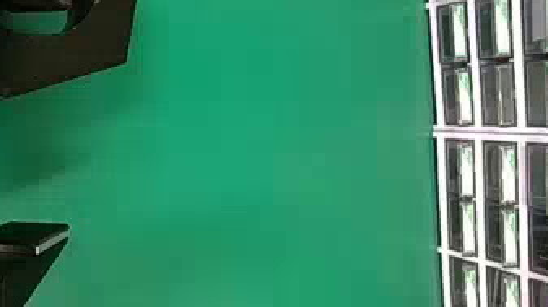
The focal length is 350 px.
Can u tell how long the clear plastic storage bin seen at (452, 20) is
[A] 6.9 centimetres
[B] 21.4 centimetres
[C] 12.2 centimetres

A

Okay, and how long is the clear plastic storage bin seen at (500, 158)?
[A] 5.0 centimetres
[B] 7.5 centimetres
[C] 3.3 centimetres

B

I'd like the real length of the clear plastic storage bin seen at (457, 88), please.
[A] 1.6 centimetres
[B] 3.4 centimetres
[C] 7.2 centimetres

C

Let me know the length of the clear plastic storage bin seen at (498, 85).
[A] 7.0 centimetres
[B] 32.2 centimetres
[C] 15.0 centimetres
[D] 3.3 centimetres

A

